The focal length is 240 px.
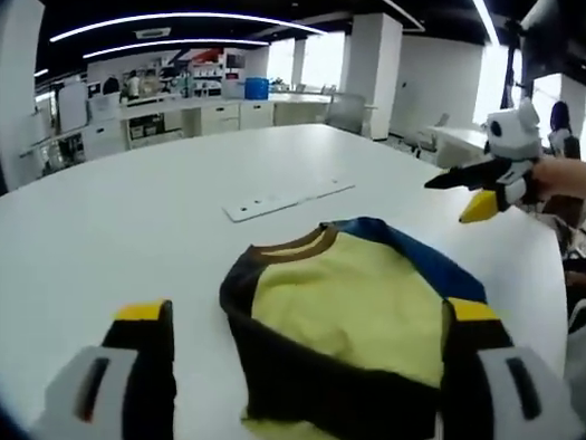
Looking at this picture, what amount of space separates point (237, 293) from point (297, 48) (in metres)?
7.293

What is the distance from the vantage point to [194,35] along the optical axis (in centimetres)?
441.5

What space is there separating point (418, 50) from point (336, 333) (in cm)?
574.7

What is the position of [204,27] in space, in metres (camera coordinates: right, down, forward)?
(-2.357, -4.828, 4.223)

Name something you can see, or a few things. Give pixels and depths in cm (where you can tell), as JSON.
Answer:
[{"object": "flat white socket strip", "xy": [286, 200], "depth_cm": 45.3}, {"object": "white table", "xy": [85, 233]}, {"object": "folded garment", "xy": [347, 317], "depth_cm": 23.2}]

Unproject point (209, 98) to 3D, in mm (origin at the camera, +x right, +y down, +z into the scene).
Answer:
(-1004, -1400, 2396)

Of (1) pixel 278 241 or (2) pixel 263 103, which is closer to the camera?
(1) pixel 278 241

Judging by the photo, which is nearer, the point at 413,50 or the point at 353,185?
the point at 353,185

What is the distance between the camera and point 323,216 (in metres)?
0.414

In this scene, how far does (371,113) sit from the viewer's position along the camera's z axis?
143.89 inches

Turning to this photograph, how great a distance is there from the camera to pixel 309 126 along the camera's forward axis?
1057mm

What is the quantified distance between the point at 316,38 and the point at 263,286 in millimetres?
6824

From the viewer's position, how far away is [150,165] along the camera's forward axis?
563 mm

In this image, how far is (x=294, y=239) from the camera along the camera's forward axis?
1.167 feet

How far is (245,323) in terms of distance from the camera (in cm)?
19.6

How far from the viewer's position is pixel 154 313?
86mm

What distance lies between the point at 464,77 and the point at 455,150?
9.563 ft

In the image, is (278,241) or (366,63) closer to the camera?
(278,241)
